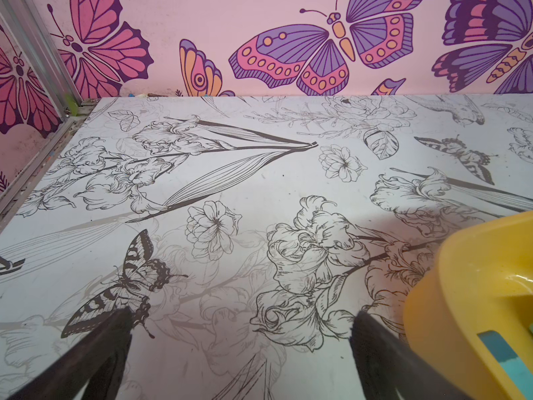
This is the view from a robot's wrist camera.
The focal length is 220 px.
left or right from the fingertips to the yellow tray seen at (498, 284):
Right
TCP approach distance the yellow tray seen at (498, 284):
7.0 centimeters
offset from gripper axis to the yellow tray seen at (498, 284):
Right by 20.4 centimeters / down by 5.3 centimeters
